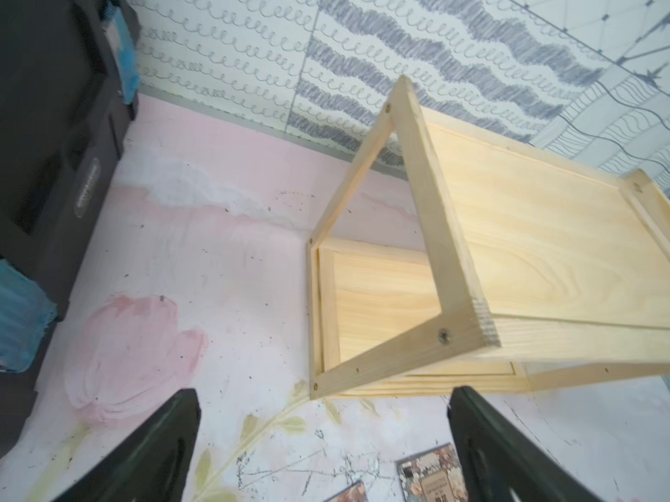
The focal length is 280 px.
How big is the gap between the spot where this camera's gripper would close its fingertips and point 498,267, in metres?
0.13

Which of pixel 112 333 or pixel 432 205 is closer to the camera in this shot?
pixel 432 205

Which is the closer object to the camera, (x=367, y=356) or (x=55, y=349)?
(x=367, y=356)

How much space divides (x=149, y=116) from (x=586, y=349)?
0.51m

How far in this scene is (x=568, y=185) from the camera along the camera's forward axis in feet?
0.84

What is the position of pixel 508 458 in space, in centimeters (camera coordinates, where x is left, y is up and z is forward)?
(-4.2, -4.7, 7.0)

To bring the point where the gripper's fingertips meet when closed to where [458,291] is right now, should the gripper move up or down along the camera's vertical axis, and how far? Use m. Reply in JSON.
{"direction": "up", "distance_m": 0.031}

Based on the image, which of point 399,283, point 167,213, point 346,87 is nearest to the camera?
point 167,213

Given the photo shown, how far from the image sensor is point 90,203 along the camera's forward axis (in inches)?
10.32

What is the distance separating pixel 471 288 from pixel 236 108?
0.46 metres

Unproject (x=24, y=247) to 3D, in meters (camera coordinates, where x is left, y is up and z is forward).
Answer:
(0.192, 0.002, 0.167)

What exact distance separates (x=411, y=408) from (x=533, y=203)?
244 millimetres

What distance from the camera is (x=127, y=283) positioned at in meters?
0.28

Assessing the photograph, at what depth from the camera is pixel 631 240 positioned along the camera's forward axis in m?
0.25

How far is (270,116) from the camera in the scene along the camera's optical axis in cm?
46.6

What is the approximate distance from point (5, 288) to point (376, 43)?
1.439 ft

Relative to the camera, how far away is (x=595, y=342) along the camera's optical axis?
172mm

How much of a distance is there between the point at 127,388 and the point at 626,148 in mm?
823

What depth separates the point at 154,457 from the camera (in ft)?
0.23

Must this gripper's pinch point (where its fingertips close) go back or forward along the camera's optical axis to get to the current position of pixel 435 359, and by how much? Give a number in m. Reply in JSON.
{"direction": "forward", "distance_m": 0.046}

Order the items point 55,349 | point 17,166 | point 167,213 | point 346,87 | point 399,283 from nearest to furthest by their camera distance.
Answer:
point 17,166 → point 55,349 → point 167,213 → point 399,283 → point 346,87

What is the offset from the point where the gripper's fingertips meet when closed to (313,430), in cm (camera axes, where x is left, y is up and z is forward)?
(1.8, -11.9, 18.9)

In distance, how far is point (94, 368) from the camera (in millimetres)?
239

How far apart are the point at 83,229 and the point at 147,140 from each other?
0.16m

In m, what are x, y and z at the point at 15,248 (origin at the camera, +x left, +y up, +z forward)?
(0.190, 0.001, 0.160)

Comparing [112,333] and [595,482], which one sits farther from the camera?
[595,482]

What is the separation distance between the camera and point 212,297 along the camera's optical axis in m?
0.30
